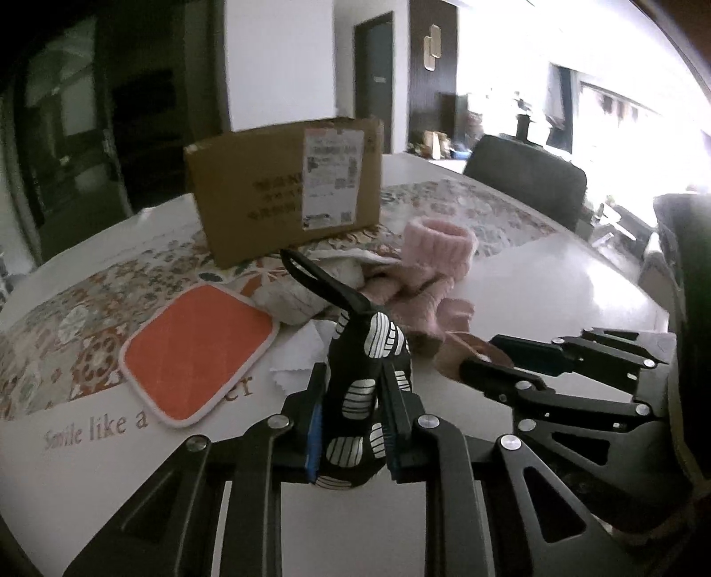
### How much farther away does point column 321, row 140 sit than point column 553, row 378? A rough figure will do.
~8 cm.

### Let me know the depth of point column 142, row 304. A rough figure will do.
~27 cm.

### How far are point column 208, row 225 and point column 361, row 93 from each other? A rough figure will do.
~375 cm.

### What's the length of the vector from point column 321, row 140 to point column 236, row 248? A rough figure will do.
~16 cm.

### Which is farther away in this picture, point column 361, row 93 or point column 208, row 225?
Point column 361, row 93.

### I want to know how far point column 218, row 373 is from the camera. A rough figure will do.
~20 cm.

### How far is point column 236, row 248 from where the picture was taken? A rough figure will do.
~30 cm.

